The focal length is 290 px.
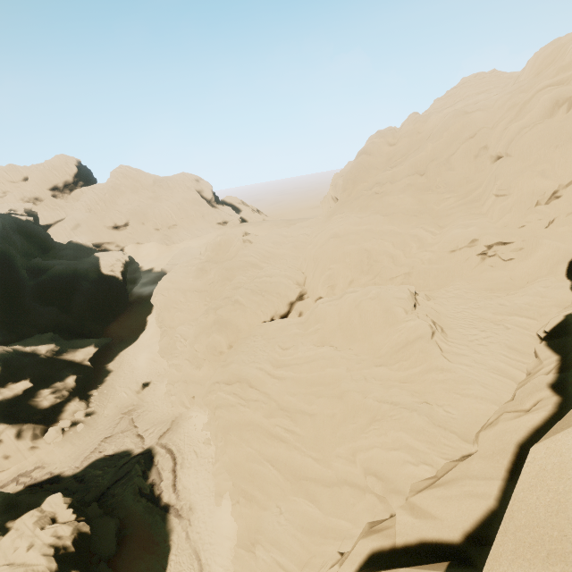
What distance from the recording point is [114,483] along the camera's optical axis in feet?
85.1

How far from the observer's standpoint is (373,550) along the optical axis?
6.55 metres

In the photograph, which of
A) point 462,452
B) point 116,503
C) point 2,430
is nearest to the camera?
point 462,452

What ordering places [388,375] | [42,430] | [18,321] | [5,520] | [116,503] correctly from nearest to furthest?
[388,375] → [5,520] → [116,503] → [42,430] → [18,321]

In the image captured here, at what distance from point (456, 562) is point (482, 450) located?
10.3ft

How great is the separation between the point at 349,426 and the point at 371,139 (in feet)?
90.7

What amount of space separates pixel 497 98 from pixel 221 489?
124ft

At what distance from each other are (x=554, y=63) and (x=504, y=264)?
14.2m

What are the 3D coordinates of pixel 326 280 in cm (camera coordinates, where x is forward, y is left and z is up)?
(2605, -370, 53)

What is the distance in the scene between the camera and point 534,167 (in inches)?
728

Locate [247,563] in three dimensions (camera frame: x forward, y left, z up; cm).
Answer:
(1772, 241, -1719)

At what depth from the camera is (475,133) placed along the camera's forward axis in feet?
73.8

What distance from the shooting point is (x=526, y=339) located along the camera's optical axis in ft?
49.2

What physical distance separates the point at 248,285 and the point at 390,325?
15876mm

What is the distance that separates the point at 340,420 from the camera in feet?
53.8

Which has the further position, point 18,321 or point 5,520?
point 18,321

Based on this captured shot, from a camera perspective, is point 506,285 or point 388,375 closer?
point 388,375

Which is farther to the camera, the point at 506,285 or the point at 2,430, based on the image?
the point at 2,430

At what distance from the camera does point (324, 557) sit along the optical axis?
44.9ft

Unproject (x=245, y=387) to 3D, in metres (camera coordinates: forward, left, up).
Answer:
(20.72, 2.95, -7.35)

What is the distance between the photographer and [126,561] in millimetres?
19672

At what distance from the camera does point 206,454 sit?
26.9 metres

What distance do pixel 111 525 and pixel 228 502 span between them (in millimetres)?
8969
